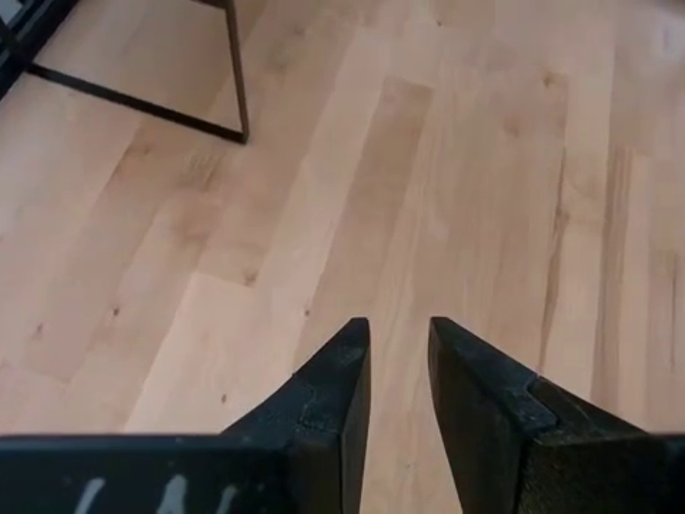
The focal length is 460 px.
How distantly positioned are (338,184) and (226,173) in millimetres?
96

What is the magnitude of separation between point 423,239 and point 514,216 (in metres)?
0.093

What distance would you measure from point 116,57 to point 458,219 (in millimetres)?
345

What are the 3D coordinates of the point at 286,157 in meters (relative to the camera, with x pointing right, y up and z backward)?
(-0.049, 0.087, -0.411)

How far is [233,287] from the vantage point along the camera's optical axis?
360 millimetres

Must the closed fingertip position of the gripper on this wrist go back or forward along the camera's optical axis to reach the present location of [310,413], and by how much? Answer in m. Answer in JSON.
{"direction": "back", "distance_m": 0.047}

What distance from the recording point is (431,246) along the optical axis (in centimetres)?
39.4

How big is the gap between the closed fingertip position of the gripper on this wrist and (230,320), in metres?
0.262

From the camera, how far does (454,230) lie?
40.3cm

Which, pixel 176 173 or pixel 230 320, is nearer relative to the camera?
pixel 230 320

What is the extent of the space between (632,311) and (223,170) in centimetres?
37.8

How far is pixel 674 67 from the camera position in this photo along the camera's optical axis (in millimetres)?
521

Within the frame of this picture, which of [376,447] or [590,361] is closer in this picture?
[376,447]

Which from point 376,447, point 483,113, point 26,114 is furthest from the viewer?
point 483,113

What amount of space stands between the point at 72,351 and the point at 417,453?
0.254m

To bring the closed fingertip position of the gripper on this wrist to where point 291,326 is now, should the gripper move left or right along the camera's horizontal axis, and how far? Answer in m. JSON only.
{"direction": "left", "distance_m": 0.053}

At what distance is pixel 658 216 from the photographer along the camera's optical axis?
43.7 cm

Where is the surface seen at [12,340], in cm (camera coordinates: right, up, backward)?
(-22.9, -5.8, -32.7)

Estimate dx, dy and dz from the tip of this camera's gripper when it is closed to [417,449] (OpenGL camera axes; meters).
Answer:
(0.039, -0.118, -0.220)

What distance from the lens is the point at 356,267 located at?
0.379m

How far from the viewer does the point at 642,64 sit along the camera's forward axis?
0.515 m

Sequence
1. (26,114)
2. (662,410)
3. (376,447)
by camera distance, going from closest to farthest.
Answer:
(376,447) < (662,410) < (26,114)

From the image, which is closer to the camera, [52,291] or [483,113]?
[52,291]

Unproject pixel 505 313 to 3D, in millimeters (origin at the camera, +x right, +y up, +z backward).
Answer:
(136, -47, -379)

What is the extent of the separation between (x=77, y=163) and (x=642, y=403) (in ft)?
1.648

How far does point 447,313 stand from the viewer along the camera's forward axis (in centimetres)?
37.3

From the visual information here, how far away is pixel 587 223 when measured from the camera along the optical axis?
0.423 metres
